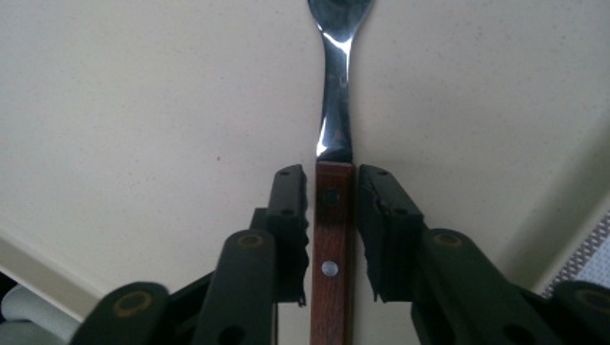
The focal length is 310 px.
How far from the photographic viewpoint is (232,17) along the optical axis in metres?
0.116

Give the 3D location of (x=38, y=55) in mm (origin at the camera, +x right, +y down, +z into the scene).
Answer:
(-122, -54, 143)

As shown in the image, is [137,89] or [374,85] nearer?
[374,85]

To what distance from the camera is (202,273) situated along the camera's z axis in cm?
14.5

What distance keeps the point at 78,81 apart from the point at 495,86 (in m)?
0.168

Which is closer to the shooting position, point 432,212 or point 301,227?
point 301,227

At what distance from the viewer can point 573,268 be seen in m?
0.105

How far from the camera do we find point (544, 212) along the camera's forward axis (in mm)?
102

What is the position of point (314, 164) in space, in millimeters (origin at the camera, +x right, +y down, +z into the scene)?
(3, -2, 103)

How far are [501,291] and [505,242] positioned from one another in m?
0.065

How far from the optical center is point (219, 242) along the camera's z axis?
139 millimetres

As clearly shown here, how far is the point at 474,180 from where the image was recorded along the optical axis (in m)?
0.106

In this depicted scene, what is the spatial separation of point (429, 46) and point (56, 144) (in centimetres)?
17.1

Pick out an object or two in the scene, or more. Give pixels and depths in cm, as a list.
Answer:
- fork (335,108): 10.4 cm

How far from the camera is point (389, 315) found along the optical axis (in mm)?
127

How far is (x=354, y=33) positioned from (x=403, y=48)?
0.018m

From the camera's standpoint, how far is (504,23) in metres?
0.094
